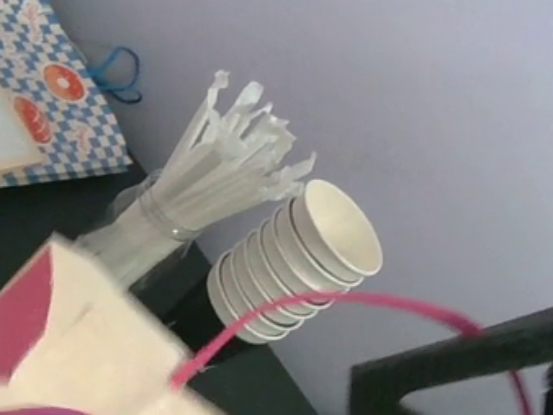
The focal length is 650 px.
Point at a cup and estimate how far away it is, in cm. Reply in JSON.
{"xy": [334, 229], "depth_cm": 49.0}
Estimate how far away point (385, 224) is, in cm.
67.4
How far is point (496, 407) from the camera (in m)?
0.668
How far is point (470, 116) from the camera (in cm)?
60.2
